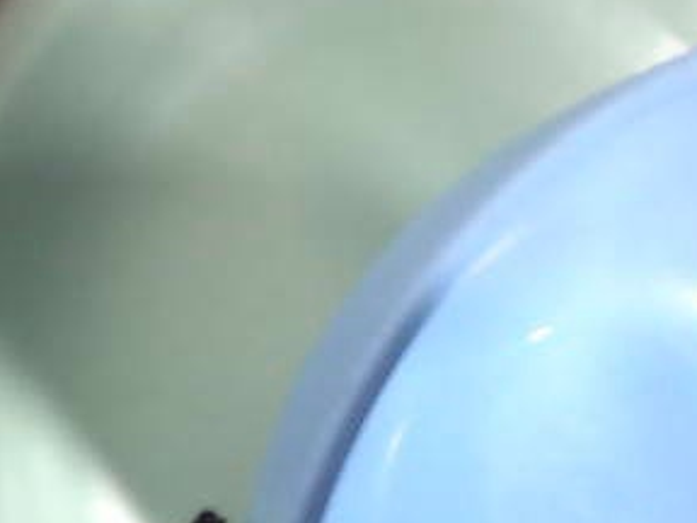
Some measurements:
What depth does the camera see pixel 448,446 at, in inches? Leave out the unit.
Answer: 6.3
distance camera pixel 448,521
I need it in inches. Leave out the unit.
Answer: 6.4
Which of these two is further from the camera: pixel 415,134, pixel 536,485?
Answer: pixel 415,134
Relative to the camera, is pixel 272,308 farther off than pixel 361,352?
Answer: yep
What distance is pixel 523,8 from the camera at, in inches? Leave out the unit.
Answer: 8.0
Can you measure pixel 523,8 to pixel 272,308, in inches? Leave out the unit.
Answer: 2.8
